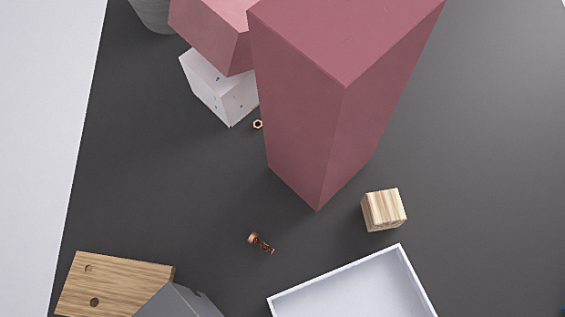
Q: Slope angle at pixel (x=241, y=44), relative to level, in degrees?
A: 90°
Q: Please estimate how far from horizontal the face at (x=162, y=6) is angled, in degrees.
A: 84°
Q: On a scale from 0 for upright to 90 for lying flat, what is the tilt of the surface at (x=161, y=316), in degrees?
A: 90°
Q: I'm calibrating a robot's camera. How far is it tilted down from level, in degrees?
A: 66°
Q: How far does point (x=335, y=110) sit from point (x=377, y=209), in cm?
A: 17 centimeters
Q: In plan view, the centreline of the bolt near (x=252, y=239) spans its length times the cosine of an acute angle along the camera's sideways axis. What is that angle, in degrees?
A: 35°
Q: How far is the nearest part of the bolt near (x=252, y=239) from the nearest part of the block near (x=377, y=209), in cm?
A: 9 centimeters
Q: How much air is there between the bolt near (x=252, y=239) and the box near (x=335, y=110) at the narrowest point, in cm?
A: 6 centimeters
